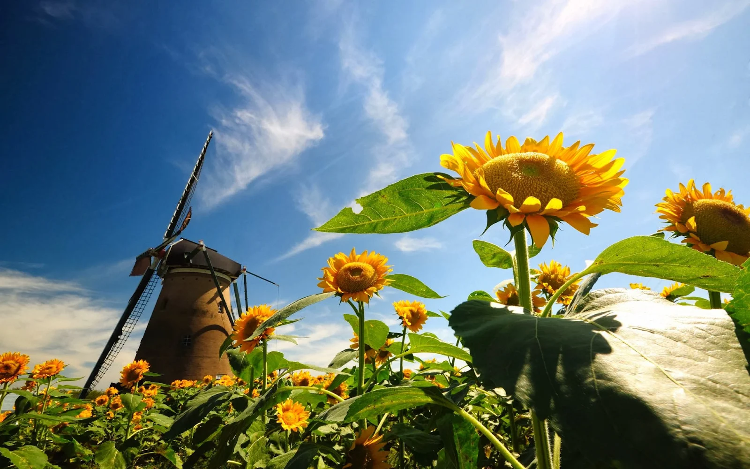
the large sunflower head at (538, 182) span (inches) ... 9
